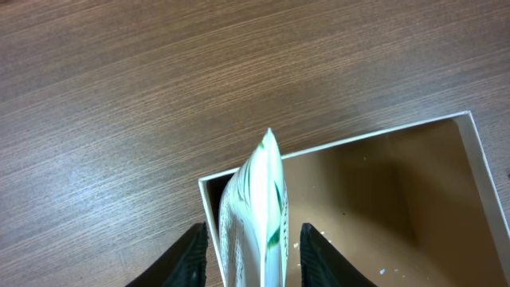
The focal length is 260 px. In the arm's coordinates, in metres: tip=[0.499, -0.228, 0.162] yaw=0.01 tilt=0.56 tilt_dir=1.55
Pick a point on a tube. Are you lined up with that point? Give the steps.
Tube: at (255, 198)
Going straight down, the gripper lands at: (253, 235)
Gap right in the image ≈ 0.000 m
Gap up in the image ≈ 0.015 m
Image right, in the arm's axes = (cos(yaw), sin(yaw)) = (cos(0.01), sin(0.01)) = (1.000, 0.010)
Image up, in the arm's axes = (-sin(yaw), cos(yaw)) = (-0.010, 1.000)
Move = gap right × image right + gap up × image up = 0.000 × (1.000, 0.010) + 0.015 × (-0.010, 1.000) = (0.000, 0.015) m
Goal = tip + move = (0.499, -0.228) + (0.000, 0.015) = (0.499, -0.213) m
Length of the move = √(0.000² + 0.015²) = 0.015 m
Lined up (within 0.02 m)? 0.015 < 0.02, so yes
